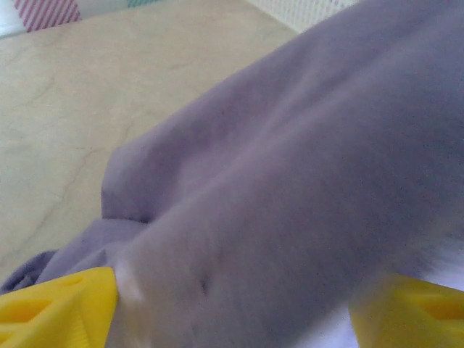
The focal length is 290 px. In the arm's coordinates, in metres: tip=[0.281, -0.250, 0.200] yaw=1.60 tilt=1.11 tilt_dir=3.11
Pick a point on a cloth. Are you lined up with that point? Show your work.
Cloth: pixel (299, 183)
Going straight down, the gripper lands at: (230, 282)
Gap right in the image ≈ 0.016 m
Gap up in the image ≈ 0.021 m
Image right, in the arm's axes = (cos(yaw), sin(yaw)) = (cos(1.60), sin(1.60)) = (-0.029, 1.000)
Image up, in the arm's axes = (-sin(yaw), cos(yaw)) = (-1.000, -0.029)
Move = gap right × image right + gap up × image up = 0.016 × (-0.029, 1.000) + 0.021 × (-1.000, -0.029) = (-0.021, 0.015) m
Target = tip + move = (0.281, -0.250) + (-0.021, 0.015) = (0.260, -0.235) m
Length of the move = √((-0.021)² + 0.015²) = 0.026 m
Lined up (within 0.02 m)? 0.026 ≥ 0.02, so no
